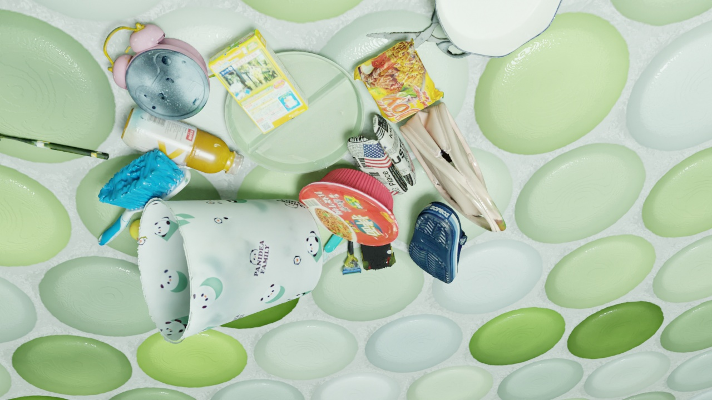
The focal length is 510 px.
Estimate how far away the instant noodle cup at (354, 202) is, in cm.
92.7
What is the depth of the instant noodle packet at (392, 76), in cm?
81.8
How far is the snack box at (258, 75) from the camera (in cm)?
77.3
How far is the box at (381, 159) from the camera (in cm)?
89.6
